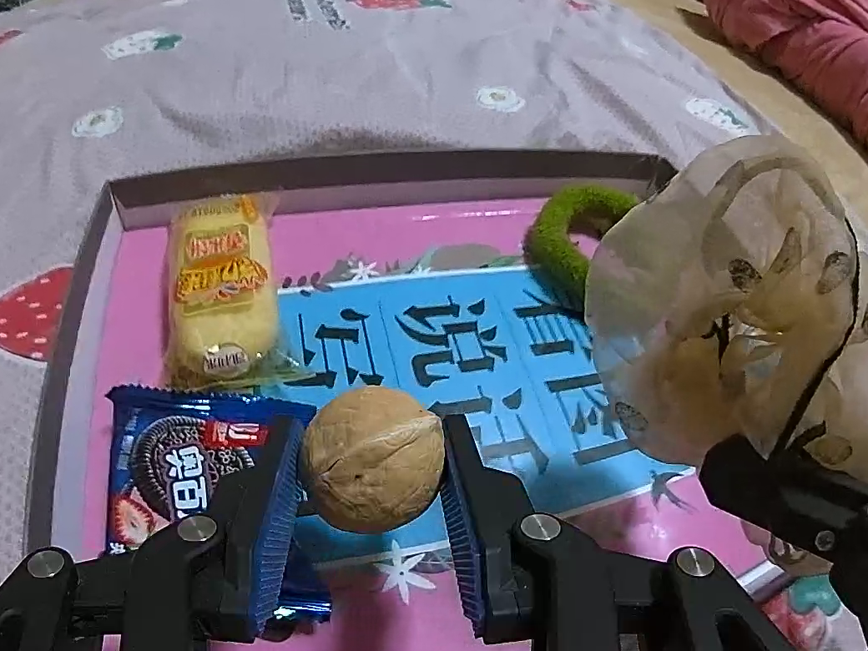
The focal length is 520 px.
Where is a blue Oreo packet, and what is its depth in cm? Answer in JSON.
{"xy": [181, 468], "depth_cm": 13.6}
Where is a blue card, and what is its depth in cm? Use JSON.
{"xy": [466, 343], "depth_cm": 20.2}
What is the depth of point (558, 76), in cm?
36.6
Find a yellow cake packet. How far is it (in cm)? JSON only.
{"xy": [219, 301], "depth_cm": 17.5}
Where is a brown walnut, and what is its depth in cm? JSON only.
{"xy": [370, 460], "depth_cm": 9.9}
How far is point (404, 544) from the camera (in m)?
0.148
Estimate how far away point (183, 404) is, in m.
0.152
